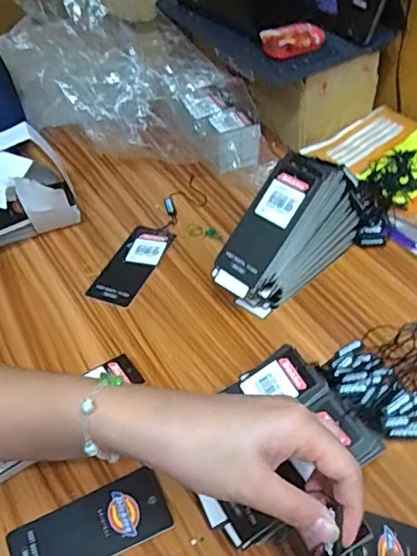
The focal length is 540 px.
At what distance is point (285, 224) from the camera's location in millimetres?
463

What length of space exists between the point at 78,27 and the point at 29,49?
8.6cm

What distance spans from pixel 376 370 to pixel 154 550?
222 millimetres

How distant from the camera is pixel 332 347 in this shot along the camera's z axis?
18.35 inches

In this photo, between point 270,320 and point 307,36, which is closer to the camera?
point 270,320

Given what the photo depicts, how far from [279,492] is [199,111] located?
1.654 ft

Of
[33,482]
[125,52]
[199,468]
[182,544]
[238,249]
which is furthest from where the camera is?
[125,52]

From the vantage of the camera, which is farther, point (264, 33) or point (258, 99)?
point (258, 99)

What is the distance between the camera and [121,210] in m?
0.67

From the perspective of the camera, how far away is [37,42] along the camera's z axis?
67.2 centimetres

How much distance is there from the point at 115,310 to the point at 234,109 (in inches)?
11.45

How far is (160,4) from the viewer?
74.4 centimetres

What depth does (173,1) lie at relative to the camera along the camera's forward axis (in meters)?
0.74

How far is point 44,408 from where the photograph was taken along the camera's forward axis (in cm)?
28.3

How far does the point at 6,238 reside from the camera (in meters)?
0.59

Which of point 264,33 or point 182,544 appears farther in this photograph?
point 264,33

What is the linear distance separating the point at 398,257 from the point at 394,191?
0.09m

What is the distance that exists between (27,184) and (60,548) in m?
0.33

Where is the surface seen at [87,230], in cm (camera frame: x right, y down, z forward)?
(-13.5, -5.0, 62.6)

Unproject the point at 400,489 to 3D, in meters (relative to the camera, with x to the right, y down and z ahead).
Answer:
(0.140, 0.154, 0.366)

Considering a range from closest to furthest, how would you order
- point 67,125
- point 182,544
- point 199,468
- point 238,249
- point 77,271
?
1. point 199,468
2. point 182,544
3. point 238,249
4. point 77,271
5. point 67,125

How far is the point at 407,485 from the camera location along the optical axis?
0.37 metres

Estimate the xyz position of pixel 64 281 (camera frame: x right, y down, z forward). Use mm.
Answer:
(-143, 6, 554)
